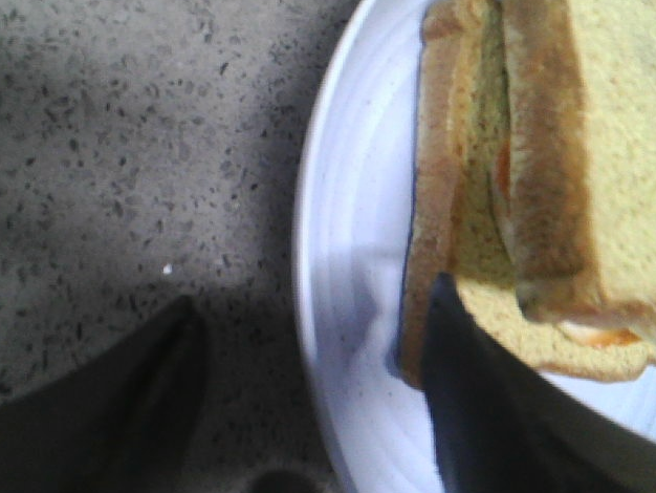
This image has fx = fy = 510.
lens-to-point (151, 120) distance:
12.8 centimetres
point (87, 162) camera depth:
12.0 centimetres
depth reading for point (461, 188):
14.7 centimetres
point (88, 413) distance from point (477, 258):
11.1 centimetres
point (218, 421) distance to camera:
13.4 centimetres
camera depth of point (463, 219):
14.7 centimetres
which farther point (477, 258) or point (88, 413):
point (477, 258)
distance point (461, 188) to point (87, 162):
9.8 centimetres
